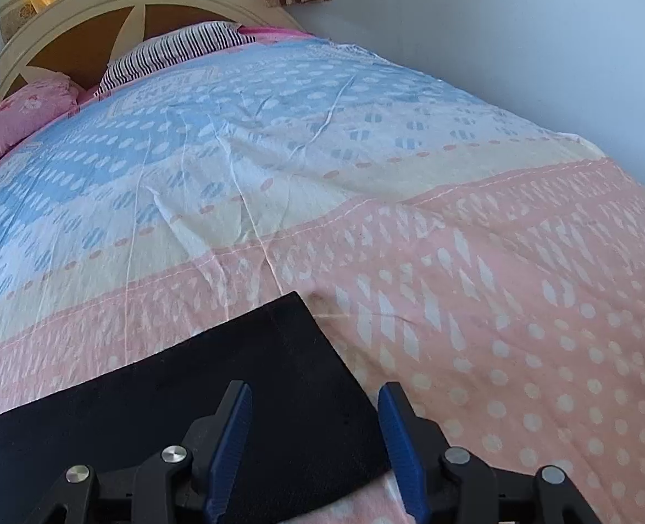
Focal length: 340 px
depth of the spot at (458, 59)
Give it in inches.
Looks like 49.2 inches.

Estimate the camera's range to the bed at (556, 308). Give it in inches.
Roughly 6.7 inches from the viewpoint.

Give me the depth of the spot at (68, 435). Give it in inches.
It's roughly 5.8 inches from the lens.

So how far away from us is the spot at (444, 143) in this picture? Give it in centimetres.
Depth: 33.9 centimetres.

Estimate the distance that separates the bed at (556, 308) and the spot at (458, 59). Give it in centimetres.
I'd say 152.4 centimetres.

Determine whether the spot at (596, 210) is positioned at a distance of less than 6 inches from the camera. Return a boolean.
False

